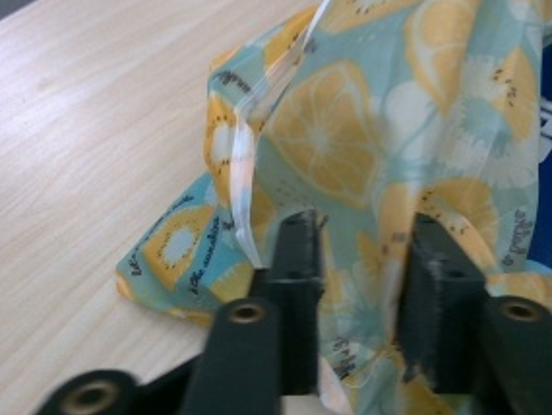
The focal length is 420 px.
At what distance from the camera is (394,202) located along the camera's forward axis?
0.088m

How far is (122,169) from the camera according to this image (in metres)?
0.261

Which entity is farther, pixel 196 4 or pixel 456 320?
pixel 196 4

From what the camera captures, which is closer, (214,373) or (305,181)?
(214,373)

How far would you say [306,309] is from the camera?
77mm

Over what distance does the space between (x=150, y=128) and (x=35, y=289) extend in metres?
0.111

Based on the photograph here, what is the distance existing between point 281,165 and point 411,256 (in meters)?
0.049

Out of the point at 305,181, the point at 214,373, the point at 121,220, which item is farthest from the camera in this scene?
the point at 121,220

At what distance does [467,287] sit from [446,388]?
0.064 feet

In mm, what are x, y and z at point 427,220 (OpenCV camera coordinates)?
(34, 3, 93)

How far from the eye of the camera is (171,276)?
19.1 cm

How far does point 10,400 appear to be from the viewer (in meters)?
0.206

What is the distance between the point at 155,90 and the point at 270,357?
0.261 meters

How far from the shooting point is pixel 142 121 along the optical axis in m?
0.277

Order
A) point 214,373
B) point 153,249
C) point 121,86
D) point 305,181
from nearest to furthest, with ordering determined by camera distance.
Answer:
point 214,373, point 305,181, point 153,249, point 121,86

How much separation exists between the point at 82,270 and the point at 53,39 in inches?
7.53

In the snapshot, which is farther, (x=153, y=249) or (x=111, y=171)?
(x=111, y=171)

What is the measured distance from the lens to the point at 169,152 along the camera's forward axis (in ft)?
0.861

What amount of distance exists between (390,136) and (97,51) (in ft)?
0.945

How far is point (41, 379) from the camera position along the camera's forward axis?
0.684 ft

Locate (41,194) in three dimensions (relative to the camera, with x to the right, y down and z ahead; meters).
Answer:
(-0.135, -0.007, 0.260)

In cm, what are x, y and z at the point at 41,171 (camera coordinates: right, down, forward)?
(-13.9, -2.1, 26.9)

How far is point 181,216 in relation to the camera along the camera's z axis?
20.2 cm
